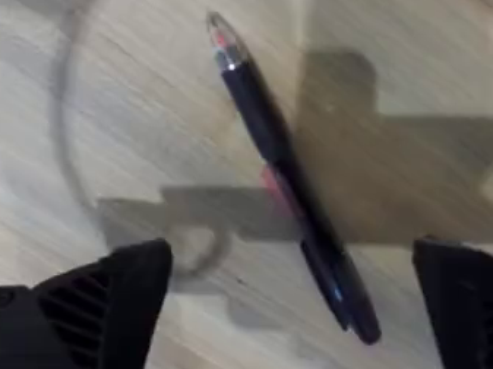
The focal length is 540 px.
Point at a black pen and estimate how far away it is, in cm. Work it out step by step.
Location: (329, 261)
Opposite edges: (209, 13), (368, 343)
Size in the image = √((368 - 209)² + (343 - 13)²) = 366 px
Actual size ≈ 14.3 cm
Distance = focal length · actual size / size in the image = 540 · 14.3 / 366 = 21.1 cm
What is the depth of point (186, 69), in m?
0.184
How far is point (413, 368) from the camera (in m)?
0.244
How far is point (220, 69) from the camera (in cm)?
18.0
